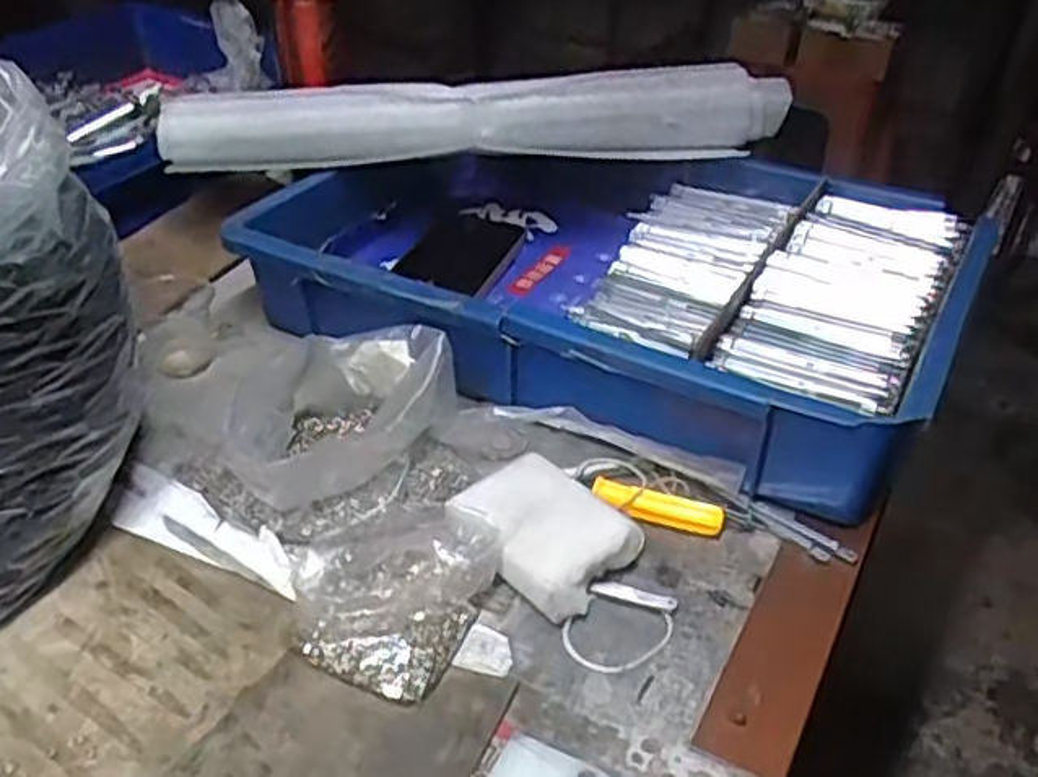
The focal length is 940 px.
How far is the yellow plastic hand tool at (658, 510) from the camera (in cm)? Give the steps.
Edges: (591, 489), (725, 523)
True size parallel to the image plane ≈ 7.2 cm
Size in the image = √((725 - 591)² + (523 - 489)²) = 138 px
Depth = focal length × true size / size in the image = 940 × 7.2 / 138 = 49.0 cm
